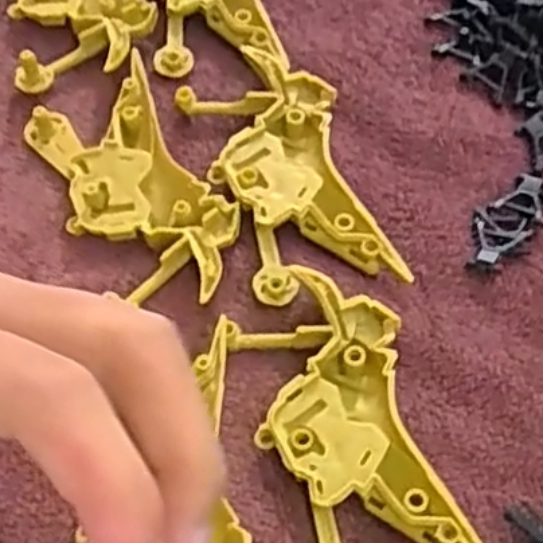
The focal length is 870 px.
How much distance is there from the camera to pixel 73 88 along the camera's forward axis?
33.6cm

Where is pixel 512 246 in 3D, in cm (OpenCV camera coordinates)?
(8.0, -0.8, 28.9)

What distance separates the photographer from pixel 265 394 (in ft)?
0.873

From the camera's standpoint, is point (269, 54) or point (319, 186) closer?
point (319, 186)

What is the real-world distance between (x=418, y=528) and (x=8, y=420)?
0.124m

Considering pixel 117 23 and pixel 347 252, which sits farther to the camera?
pixel 117 23

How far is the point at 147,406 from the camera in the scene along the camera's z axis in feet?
0.544

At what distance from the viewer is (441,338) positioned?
26.8cm

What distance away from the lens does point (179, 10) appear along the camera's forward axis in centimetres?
35.6

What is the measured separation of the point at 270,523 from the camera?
0.240 metres

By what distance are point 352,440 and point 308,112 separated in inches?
5.07

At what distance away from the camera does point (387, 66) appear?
0.343m

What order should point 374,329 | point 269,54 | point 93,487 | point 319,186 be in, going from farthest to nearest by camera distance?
point 269,54 > point 319,186 > point 374,329 > point 93,487

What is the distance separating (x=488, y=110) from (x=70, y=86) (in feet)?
0.507

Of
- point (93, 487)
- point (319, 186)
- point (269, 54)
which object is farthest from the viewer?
point (269, 54)

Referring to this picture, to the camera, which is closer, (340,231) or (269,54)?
(340,231)

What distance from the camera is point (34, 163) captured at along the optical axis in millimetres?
320

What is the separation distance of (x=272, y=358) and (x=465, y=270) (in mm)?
71

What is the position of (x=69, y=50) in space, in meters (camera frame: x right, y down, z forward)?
(-0.076, -0.082, 0.344)

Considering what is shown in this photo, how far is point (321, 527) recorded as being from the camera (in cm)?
23.6

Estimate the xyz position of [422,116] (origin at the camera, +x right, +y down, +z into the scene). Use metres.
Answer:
(0.056, -0.056, 0.327)

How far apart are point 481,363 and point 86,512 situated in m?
0.149

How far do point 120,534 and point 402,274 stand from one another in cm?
15.2
